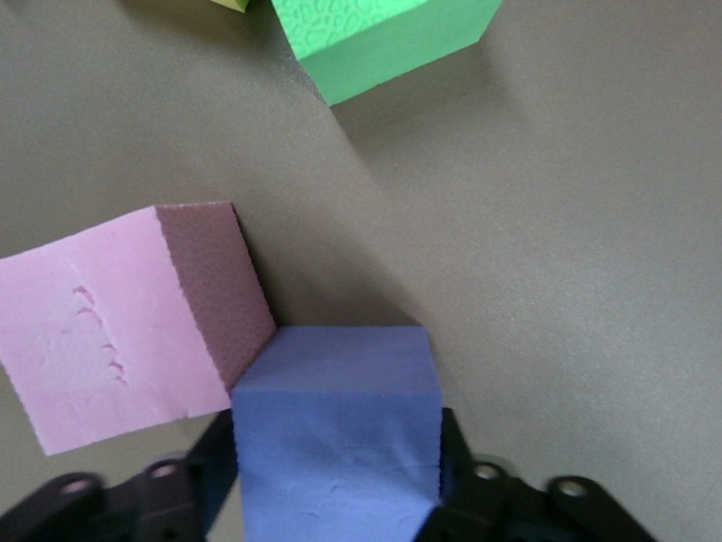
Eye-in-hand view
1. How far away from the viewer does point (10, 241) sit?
about 18.2cm
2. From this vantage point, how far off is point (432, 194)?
about 17.0cm
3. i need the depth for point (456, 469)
about 11.9cm
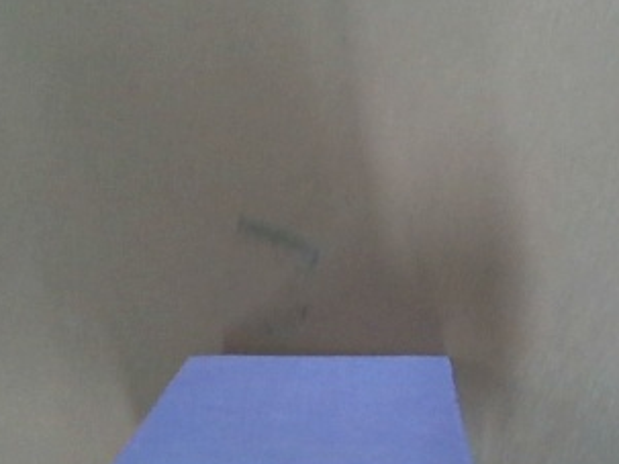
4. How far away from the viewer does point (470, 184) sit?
about 17.3cm
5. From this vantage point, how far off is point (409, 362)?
about 17.2cm
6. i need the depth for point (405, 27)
about 17.1cm
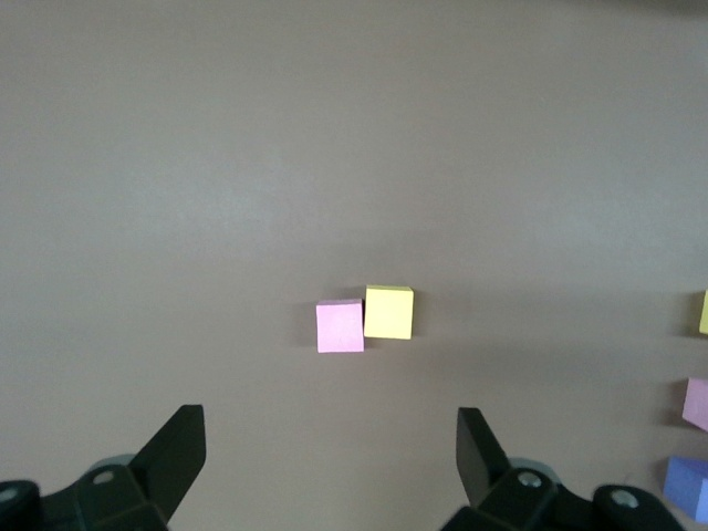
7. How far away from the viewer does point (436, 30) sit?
about 58.9cm
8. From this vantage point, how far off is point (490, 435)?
about 12.9cm
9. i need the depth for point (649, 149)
about 59.6cm
